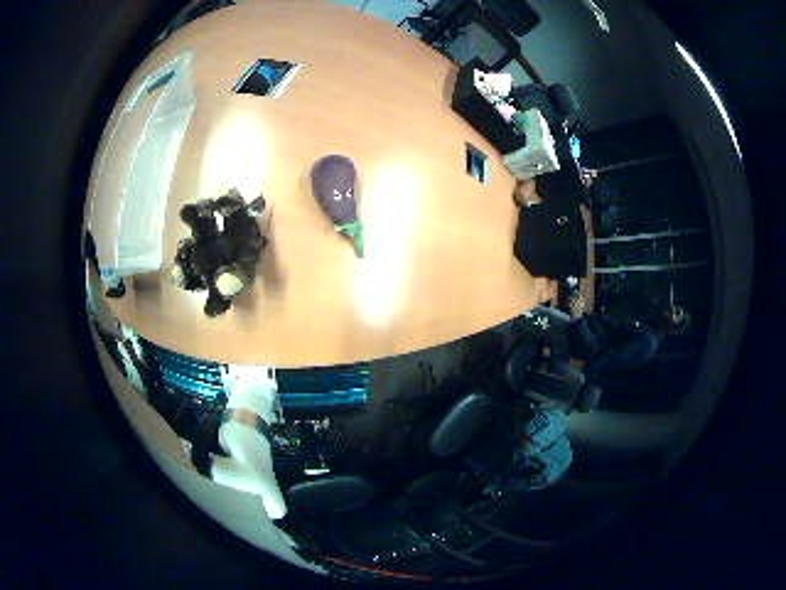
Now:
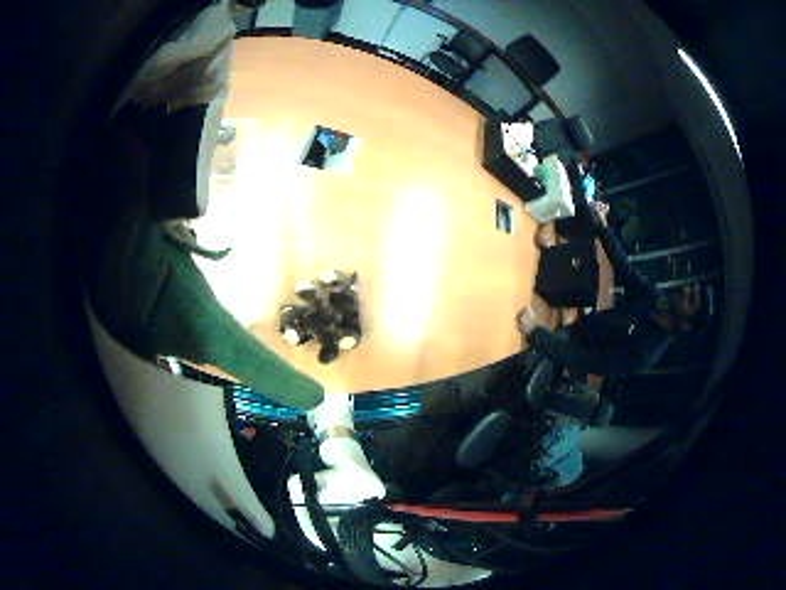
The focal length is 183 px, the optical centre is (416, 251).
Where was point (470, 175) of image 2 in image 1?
[435, 116]
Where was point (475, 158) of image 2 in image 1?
[442, 99]
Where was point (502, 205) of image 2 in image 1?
[474, 152]
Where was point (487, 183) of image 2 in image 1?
[456, 125]
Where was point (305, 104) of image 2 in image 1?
[256, 45]
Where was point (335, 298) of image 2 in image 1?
[227, 225]
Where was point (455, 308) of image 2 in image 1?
[409, 261]
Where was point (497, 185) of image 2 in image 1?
[468, 129]
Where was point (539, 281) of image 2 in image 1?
[518, 243]
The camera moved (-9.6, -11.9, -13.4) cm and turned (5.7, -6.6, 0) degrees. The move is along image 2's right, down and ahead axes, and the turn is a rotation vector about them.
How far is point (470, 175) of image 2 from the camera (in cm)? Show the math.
In image 1: (435, 116)
Lens distortion: too large to triangulate
Estimated depth ≈ 72.5 cm
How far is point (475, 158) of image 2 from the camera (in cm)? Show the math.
In image 1: (442, 99)
Lens distortion: too large to triangulate
Estimated depth ≈ 76.3 cm
